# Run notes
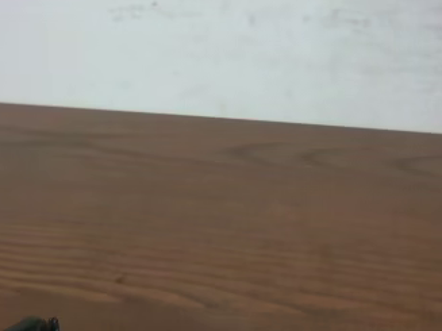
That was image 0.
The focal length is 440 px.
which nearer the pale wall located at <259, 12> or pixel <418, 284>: Pixel <418, 284>
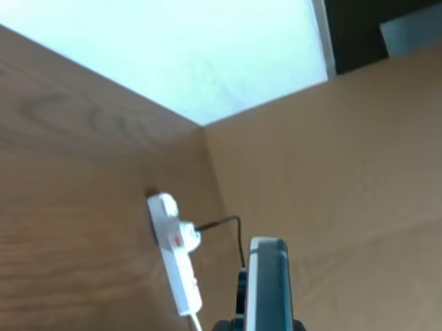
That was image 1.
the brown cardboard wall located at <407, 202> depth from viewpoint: 39.7 inches
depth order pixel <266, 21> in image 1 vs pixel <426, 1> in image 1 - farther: Pixel <426, 1> in image 1
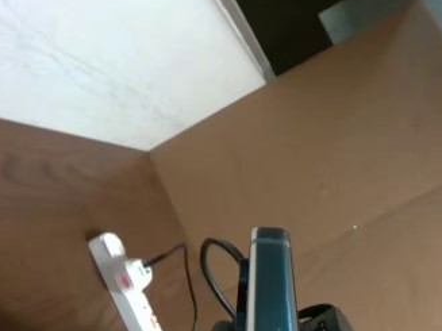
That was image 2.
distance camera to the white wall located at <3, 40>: 20.5 inches
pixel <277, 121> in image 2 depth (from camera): 42.2 inches
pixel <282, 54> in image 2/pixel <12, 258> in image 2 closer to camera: Pixel <12, 258> in image 2
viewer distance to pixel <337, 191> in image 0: 17.8 inches
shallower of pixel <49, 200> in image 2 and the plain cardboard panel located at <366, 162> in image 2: Pixel <49, 200> in image 2
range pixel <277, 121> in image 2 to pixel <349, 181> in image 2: 8.8 inches
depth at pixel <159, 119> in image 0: 23.6 inches
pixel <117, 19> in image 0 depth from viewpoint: 22.0 inches
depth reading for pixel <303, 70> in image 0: 22.5 inches
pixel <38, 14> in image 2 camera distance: 20.0 inches
